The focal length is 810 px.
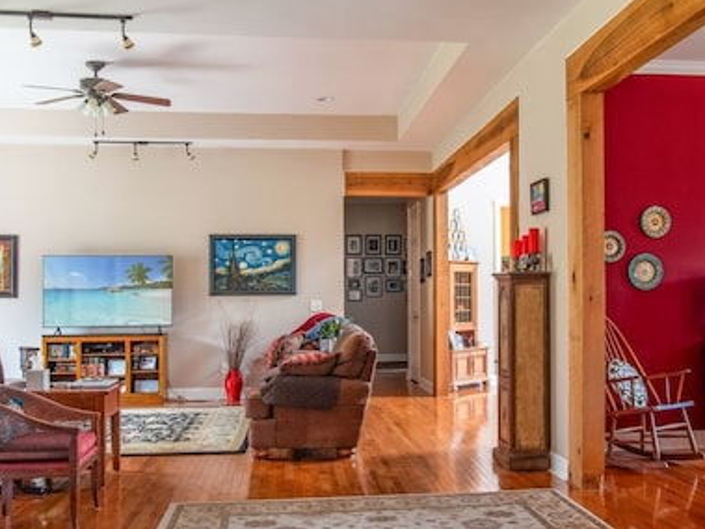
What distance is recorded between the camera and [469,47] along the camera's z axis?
5661 millimetres

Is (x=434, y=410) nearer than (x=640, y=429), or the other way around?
(x=640, y=429)

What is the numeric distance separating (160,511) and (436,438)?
2.77 meters

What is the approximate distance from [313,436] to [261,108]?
4.23 metres

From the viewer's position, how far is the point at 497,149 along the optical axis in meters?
6.93

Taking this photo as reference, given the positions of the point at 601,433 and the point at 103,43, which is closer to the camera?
the point at 601,433

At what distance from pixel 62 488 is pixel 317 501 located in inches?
66.2

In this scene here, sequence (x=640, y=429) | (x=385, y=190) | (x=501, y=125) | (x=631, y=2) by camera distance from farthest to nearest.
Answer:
(x=385, y=190), (x=501, y=125), (x=640, y=429), (x=631, y=2)

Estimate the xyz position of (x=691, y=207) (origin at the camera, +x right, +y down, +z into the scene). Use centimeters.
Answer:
(259, -44, 604)

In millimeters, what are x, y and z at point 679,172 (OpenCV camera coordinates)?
(2504, -705, 6046)

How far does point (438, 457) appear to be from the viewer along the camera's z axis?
5.84 m

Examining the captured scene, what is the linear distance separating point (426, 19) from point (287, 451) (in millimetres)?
3160

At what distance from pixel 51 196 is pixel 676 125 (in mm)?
6853

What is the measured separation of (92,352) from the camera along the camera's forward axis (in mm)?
9132

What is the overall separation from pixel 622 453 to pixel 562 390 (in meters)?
1.09

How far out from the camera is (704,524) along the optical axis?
3956mm

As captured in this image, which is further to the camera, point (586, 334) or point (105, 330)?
point (105, 330)

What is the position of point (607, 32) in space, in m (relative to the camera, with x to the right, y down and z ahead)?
(1.39, -1.26, 4.36)

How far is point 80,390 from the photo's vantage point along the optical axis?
16.7 ft

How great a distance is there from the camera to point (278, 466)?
5615 millimetres

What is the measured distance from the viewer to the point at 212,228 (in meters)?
9.65

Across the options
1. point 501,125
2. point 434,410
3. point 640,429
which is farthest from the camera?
point 434,410

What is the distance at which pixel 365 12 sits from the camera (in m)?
5.05
